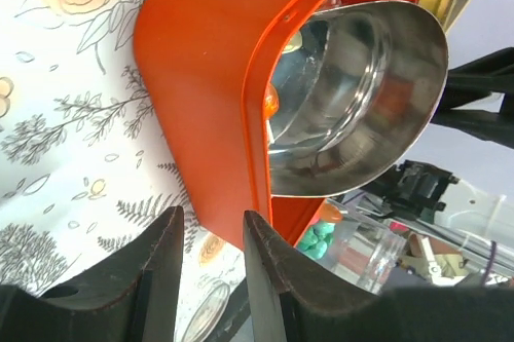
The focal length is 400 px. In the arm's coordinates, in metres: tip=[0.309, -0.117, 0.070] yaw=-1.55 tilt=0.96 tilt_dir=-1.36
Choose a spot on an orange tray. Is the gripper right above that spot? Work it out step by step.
Orange tray: at (216, 26)
Going straight down, the gripper lands at: (107, 160)
Gap right in the image ~ 0.025 m
Gap up in the image ~ 0.060 m
Image right, in the arm's axes = (cos(yaw), sin(yaw)) = (cos(-1.55), sin(-1.55)) = (0.021, -1.000)
Image up, in the arm's axes = (-sin(yaw), cos(yaw)) = (1.000, 0.021)
Move = gap right * image right + gap up * image up = 0.025 * (0.021, -1.000) + 0.060 * (1.000, 0.021) = (0.061, -0.024) m
Target = tip + move = (0.309, -0.117) + (0.061, -0.024) = (0.370, -0.141) m
Length of the move = sqrt(0.061**2 + (-0.024)**2) = 0.066 m
Lined up (within 0.02 m)? 0.066 >= 0.02, so no
